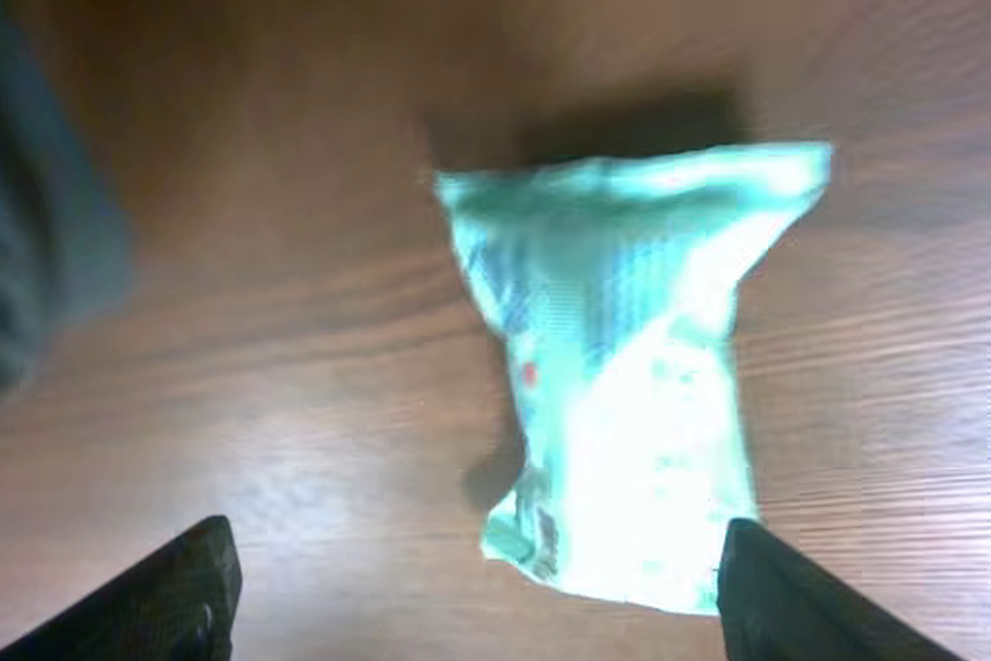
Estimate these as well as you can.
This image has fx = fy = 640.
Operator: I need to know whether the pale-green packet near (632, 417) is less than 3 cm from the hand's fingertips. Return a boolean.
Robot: false
